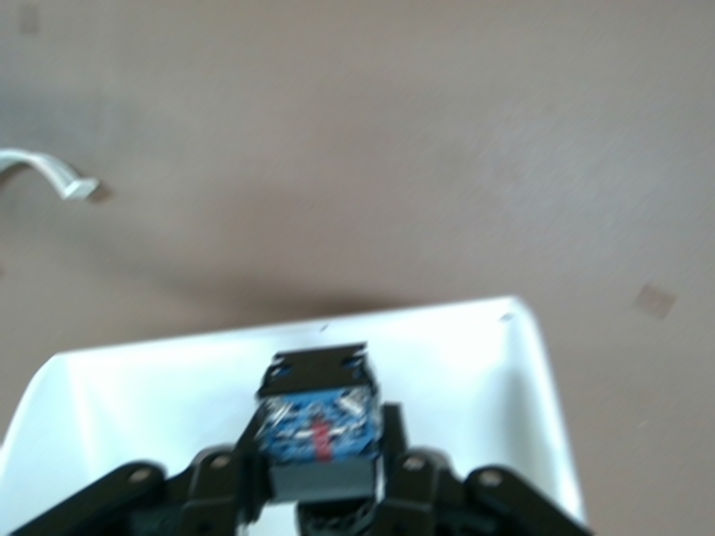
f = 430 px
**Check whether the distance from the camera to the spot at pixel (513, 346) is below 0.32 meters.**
Yep.

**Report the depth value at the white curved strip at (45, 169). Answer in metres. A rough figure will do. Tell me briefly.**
Looks like 0.45 meters.

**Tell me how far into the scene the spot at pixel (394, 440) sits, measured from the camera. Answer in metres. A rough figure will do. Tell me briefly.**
Maybe 0.13 meters.

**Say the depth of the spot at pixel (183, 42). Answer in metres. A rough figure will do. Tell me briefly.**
Approximately 0.44 meters.

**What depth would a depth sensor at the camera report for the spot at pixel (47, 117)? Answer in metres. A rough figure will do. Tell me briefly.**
It's 0.47 meters away.

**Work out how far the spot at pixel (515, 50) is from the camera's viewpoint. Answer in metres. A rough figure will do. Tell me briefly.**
0.39 meters or so.

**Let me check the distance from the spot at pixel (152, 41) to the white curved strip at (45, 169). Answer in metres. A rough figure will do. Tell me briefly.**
Looks like 0.17 meters.

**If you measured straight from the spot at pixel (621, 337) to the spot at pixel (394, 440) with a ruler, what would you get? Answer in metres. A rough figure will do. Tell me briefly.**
Roughly 0.35 meters.

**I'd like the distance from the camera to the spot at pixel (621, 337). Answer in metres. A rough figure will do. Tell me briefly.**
Close to 0.40 meters.

